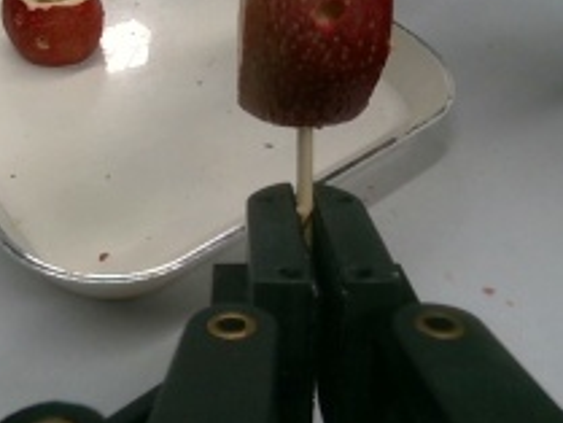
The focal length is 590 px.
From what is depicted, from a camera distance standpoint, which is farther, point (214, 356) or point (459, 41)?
point (459, 41)

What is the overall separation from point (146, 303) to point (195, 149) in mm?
52

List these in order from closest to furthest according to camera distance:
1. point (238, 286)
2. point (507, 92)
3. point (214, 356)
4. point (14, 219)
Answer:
point (214, 356) → point (238, 286) → point (14, 219) → point (507, 92)

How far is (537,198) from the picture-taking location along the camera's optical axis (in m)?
0.191

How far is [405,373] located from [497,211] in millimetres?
131

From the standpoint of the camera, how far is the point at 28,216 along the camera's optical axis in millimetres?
144

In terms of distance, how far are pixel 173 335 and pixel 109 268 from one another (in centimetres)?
2.3

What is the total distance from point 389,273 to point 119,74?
5.48 inches

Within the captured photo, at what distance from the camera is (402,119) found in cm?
20.0

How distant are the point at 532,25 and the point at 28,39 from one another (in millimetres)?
213

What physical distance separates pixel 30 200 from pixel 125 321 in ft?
0.140

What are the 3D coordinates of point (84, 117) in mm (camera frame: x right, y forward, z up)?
(-59, 170, 28)

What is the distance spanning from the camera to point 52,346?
4.98 inches

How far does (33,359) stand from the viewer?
0.124 meters

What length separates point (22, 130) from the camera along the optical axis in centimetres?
16.2

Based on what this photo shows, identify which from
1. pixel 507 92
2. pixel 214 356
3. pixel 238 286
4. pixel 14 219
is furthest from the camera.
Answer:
pixel 507 92

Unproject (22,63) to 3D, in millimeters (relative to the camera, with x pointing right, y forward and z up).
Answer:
(-83, 180, 47)

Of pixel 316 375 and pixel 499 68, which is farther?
pixel 499 68

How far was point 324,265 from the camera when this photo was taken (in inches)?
3.25

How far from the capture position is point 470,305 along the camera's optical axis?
15.8 centimetres

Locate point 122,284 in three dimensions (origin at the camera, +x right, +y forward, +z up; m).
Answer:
(-0.033, 0.121, -0.015)

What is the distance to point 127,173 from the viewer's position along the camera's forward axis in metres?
0.160

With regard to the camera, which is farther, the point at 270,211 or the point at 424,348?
the point at 270,211
